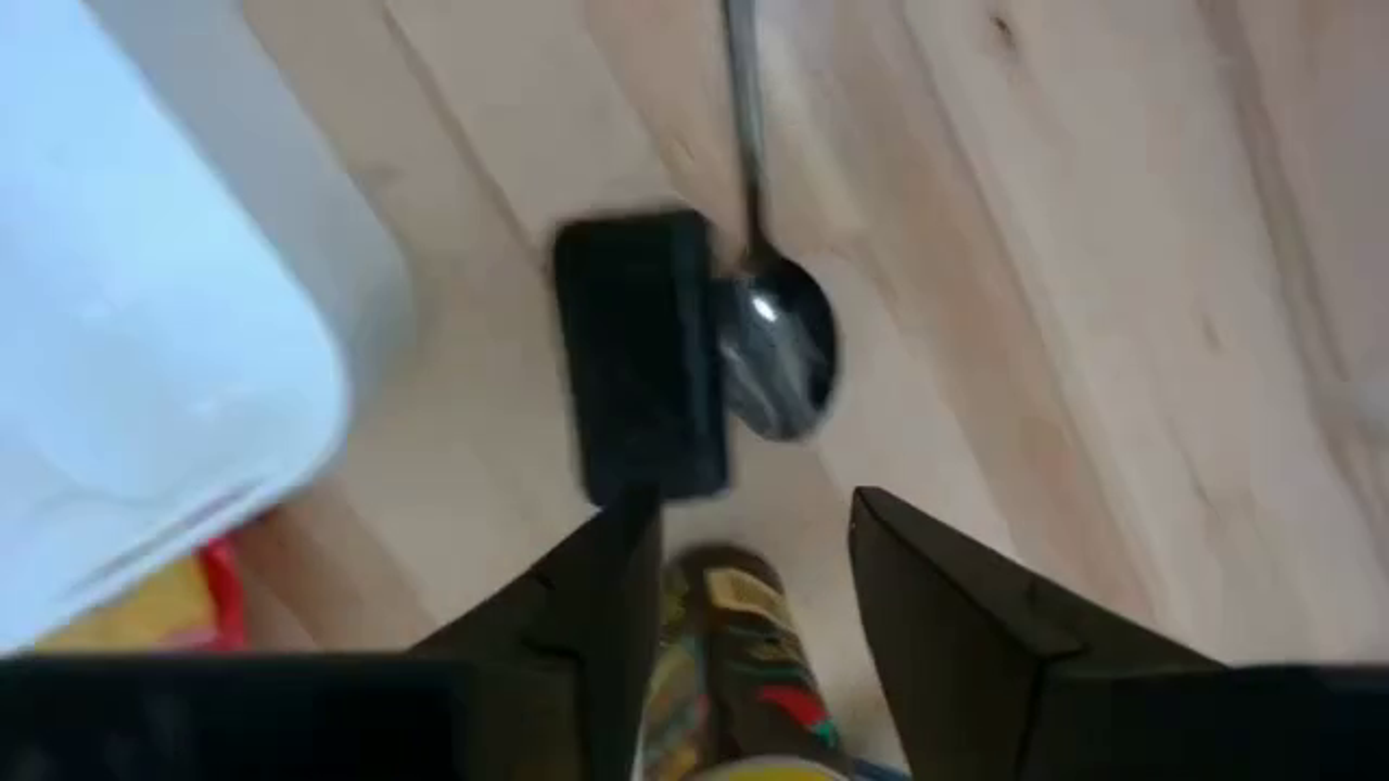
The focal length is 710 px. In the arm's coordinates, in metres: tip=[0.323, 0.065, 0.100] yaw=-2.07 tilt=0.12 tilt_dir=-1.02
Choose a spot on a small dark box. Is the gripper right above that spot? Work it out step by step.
Small dark box: at (641, 380)
Spot straight below the gripper: (738, 446)
Error right in the picture ≈ -0.019 m
Error up in the picture ≈ 0.014 m
Picture right, in the arm's axes = (cos(yaw), sin(yaw)) = (cos(-2.07), sin(-2.07)) = (-0.479, -0.878)
Picture up, in the arm's axes = (-sin(yaw), cos(yaw)) = (0.878, -0.479)
Move = error right × picture right + error up × picture up = -0.019 × (-0.479, -0.878) + 0.014 × (0.878, -0.479) = (0.021, 0.010) m
New position = tip + move = (0.323, 0.065) + (0.021, 0.010) = (0.344, 0.075) m
Length of the move = √(0.021² + 0.010²) = 0.023 m
Lined up (within 0.02 m)? 0.023 ≥ 0.02, so no
